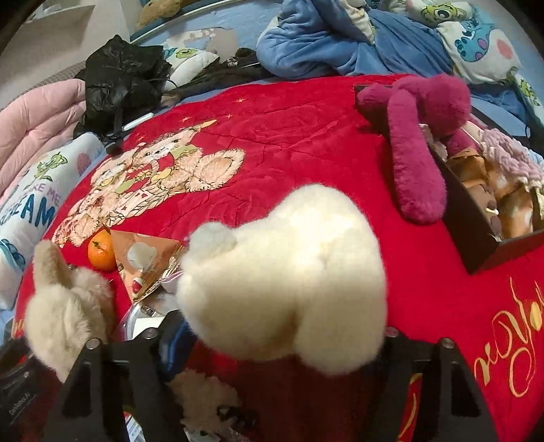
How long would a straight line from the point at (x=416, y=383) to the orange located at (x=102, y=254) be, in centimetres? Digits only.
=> 23.7
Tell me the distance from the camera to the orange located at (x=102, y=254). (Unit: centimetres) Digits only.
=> 14.1
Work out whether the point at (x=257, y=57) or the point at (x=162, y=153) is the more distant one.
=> point at (x=257, y=57)
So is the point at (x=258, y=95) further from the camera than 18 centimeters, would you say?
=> yes
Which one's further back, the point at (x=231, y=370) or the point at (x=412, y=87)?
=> point at (x=412, y=87)
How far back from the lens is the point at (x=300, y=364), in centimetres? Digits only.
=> 8.8
